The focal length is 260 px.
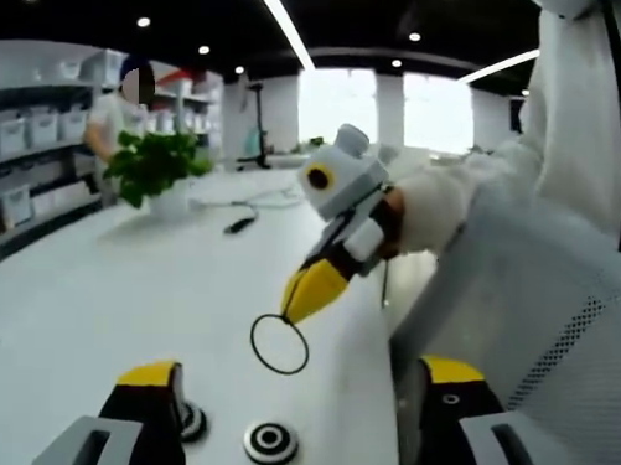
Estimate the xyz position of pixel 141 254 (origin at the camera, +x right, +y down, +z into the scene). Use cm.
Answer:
(-38.3, 4.9, 51.2)

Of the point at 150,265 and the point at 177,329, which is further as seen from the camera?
the point at 150,265

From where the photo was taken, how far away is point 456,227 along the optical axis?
249mm

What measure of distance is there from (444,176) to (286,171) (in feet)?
5.205

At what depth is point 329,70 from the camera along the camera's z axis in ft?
15.477

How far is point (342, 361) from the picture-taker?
10.15 inches

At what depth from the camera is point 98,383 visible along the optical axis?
0.602 feet

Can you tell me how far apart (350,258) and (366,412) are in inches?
5.69

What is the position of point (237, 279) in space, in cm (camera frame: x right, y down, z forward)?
(-12.1, 7.8, 42.2)

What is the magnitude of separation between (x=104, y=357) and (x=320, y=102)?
552.9cm

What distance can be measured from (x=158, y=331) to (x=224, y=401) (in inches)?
5.88

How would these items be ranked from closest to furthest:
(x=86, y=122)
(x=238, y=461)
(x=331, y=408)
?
(x=238, y=461), (x=331, y=408), (x=86, y=122)

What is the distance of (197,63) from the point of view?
3594 millimetres

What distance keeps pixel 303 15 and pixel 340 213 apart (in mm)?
4235

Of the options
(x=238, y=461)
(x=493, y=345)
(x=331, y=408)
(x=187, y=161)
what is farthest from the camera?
(x=187, y=161)

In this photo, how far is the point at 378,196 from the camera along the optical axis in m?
0.227

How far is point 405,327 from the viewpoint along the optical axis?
0.944 ft

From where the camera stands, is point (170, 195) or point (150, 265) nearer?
point (150, 265)

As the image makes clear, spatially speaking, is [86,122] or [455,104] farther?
[455,104]

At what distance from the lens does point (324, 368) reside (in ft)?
0.816

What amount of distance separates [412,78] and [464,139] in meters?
1.677

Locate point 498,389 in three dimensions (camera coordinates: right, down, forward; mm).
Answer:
(155, 124, 143)

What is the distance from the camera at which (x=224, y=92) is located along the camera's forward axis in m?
4.738
